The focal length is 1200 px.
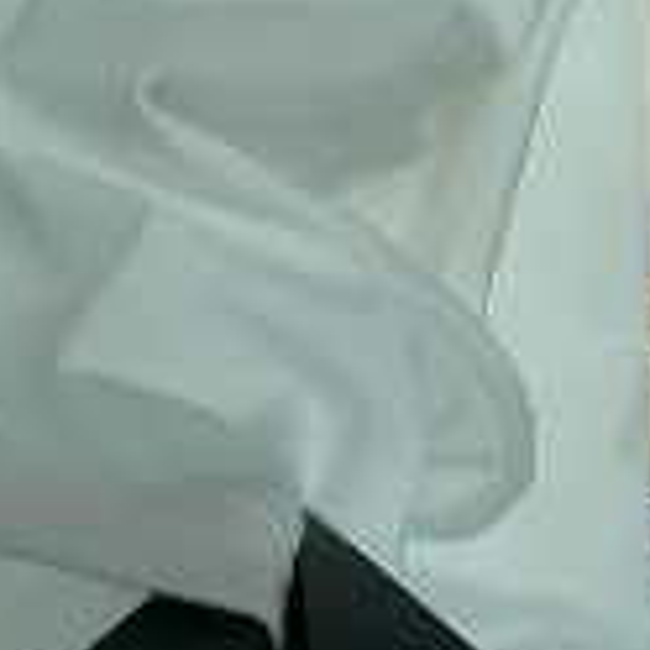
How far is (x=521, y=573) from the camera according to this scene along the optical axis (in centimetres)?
39.0

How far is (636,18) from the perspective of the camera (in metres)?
0.348

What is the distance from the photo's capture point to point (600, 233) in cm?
36.2

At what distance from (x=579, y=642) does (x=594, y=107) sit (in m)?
0.175

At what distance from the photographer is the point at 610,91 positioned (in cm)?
35.0

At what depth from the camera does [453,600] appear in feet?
1.275

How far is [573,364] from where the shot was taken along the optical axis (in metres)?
0.372

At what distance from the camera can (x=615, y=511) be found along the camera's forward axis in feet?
1.274

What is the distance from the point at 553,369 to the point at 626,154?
0.218ft

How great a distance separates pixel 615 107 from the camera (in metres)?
0.352

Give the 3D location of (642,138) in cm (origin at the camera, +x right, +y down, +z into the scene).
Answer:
(9.2, -5.4, 35.8)

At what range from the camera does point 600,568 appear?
1.290 feet

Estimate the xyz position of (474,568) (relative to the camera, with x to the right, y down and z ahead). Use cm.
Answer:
(4.8, 7.9, 38.7)

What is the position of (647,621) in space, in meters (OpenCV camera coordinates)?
(0.108, 0.099, 0.401)
